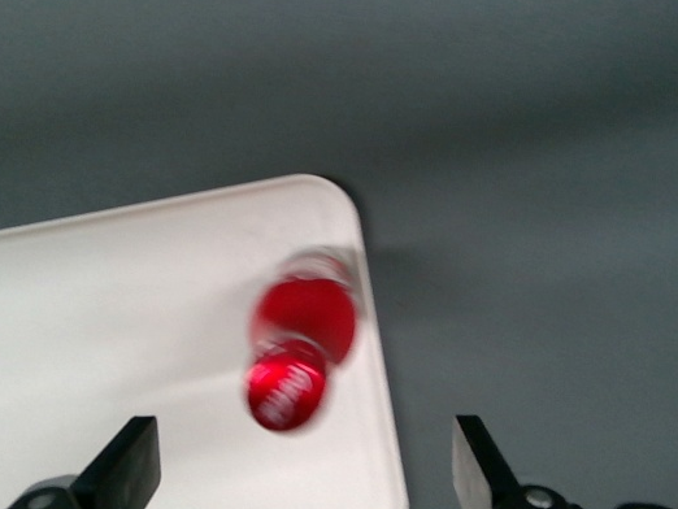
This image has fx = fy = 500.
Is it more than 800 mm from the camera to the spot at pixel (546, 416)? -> No
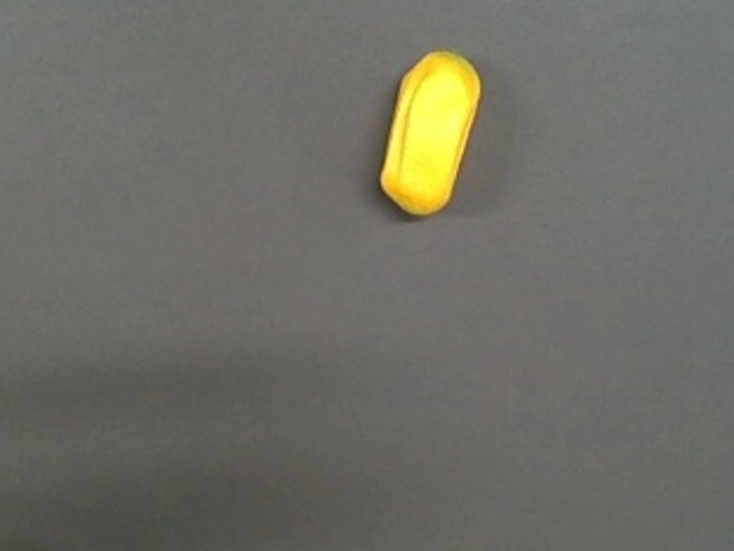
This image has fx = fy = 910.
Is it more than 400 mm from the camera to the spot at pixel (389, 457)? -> Yes
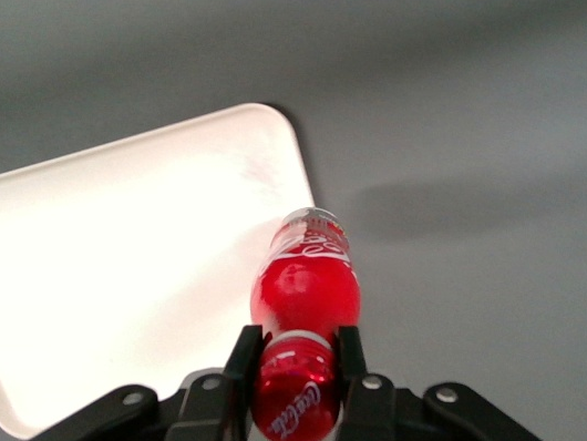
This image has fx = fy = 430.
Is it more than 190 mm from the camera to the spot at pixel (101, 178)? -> Yes
